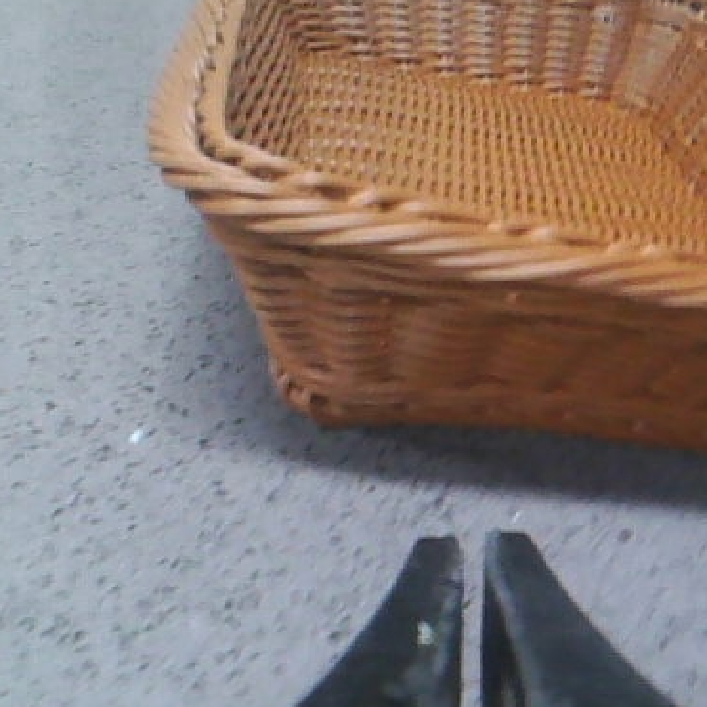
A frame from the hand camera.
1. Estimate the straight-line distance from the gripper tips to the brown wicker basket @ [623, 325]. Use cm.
9
